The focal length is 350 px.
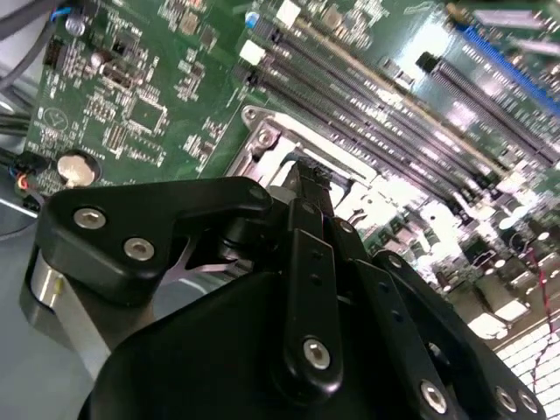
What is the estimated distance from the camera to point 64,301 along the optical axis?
0.071 meters

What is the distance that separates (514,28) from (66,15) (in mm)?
179

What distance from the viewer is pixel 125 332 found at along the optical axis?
0.066 metres

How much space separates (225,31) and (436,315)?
0.469ft

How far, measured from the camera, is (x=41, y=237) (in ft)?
0.229

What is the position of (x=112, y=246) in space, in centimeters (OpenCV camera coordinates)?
(-3.3, 0.8, 6.9)

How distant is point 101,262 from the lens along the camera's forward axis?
6.6 centimetres

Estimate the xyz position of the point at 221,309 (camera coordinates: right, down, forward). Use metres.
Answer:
(-0.012, 0.021, 0.072)

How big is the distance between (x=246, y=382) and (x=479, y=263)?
0.204 metres

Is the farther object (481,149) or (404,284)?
(481,149)

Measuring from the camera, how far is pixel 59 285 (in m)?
0.072

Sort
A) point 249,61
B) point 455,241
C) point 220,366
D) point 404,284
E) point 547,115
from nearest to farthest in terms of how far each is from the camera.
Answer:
point 220,366 < point 404,284 < point 249,61 < point 547,115 < point 455,241

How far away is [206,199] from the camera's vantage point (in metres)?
0.097

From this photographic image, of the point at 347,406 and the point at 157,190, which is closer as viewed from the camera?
the point at 347,406

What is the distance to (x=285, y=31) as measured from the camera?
15.2 cm

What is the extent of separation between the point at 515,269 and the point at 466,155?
9.2 cm

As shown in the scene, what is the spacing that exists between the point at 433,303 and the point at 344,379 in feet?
0.158

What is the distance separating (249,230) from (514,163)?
0.166 m

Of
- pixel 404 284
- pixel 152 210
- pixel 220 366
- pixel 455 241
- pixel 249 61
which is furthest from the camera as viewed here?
pixel 455 241

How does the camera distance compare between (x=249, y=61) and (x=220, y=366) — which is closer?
(x=220, y=366)

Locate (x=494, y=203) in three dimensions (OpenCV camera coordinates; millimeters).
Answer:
(116, -3, 185)

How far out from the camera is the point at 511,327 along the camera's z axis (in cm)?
22.1

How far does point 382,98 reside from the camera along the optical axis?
169mm
